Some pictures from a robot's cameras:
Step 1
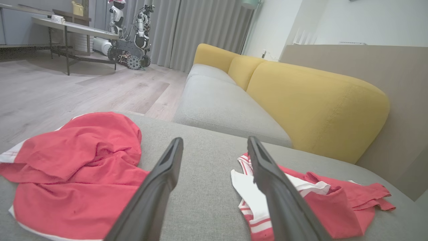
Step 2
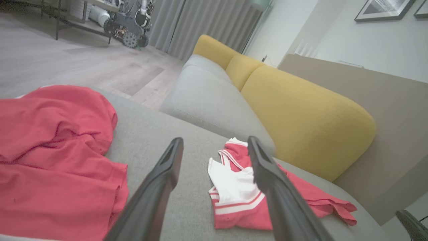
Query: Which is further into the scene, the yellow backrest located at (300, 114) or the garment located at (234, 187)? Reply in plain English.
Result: The yellow backrest is the more distant one.
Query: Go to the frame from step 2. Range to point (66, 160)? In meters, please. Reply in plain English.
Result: Roughly 0.201 meters from the viewpoint.
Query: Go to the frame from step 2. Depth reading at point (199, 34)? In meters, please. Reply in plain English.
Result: Point (199, 34) sits about 3.273 meters away.
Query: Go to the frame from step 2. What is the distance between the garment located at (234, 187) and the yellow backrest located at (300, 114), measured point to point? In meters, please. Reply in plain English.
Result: The distance is about 0.643 meters.
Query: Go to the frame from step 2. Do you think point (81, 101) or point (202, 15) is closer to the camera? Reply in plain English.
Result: Point (81, 101) is the nearer one.
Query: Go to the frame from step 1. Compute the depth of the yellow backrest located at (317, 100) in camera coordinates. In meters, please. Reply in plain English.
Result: Roughly 0.750 meters from the viewpoint.
